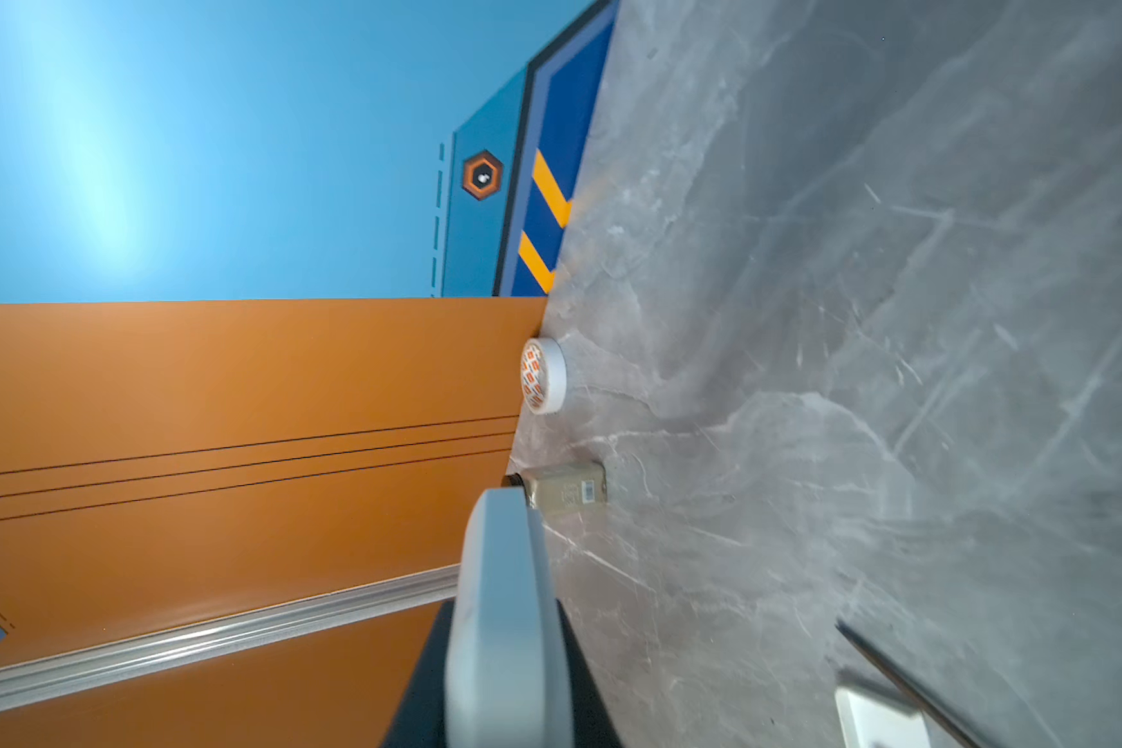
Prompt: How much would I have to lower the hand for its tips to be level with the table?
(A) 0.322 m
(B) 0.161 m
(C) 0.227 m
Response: C

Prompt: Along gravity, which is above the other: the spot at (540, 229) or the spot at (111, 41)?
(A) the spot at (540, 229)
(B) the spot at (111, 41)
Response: B

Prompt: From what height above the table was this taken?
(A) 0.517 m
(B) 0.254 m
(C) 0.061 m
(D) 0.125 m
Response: B

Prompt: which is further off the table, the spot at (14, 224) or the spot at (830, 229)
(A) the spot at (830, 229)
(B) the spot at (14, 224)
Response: B

